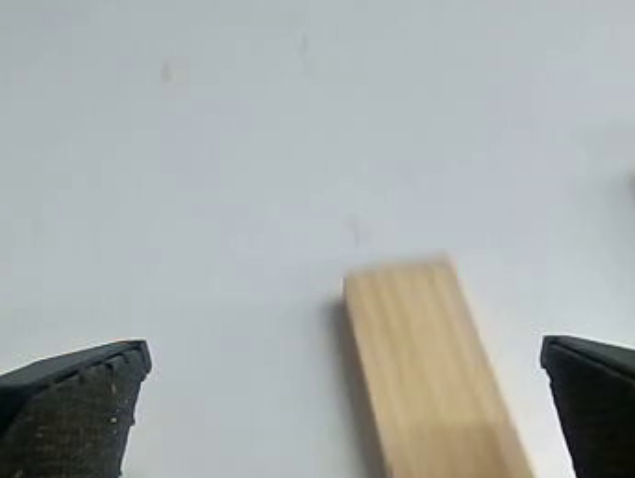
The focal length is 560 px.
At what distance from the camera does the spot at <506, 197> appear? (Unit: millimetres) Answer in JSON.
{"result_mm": 142}

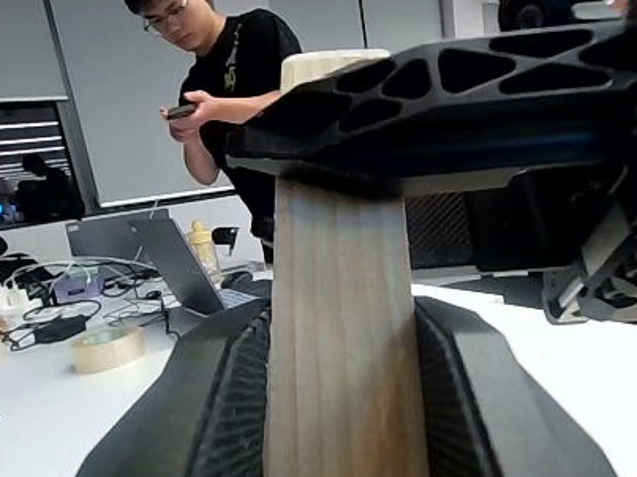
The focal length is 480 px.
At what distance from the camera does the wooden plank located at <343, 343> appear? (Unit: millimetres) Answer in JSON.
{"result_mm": 87}

